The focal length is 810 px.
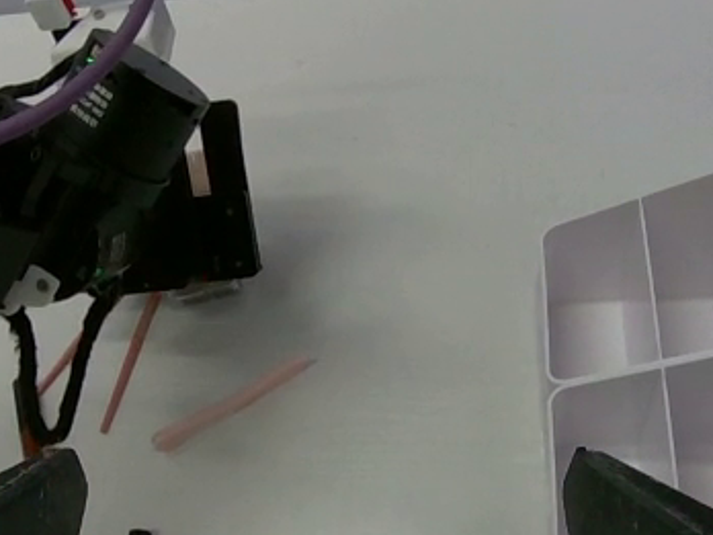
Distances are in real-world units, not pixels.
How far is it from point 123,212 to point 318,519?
0.197 metres

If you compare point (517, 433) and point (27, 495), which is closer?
point (27, 495)

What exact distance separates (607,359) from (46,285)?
0.974 ft

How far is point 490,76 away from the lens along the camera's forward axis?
1.957ft

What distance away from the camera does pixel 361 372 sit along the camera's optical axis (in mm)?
478

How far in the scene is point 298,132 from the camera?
0.602 meters

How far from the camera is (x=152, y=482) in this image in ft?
1.507

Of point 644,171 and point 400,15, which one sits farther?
point 400,15

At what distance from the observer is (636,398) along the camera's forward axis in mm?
368

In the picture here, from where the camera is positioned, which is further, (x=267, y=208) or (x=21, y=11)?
(x=21, y=11)

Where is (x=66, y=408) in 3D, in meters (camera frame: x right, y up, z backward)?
(-0.175, -0.085, -0.473)

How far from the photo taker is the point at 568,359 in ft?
1.492

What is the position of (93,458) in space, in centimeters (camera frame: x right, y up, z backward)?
(-16.0, -11.6, -47.6)

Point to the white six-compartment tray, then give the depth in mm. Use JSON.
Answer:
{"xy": [597, 306], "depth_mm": 471}

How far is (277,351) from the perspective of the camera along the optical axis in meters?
0.496

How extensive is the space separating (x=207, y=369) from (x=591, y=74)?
0.331 meters

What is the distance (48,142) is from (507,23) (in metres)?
0.408

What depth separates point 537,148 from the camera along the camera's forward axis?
0.551 m
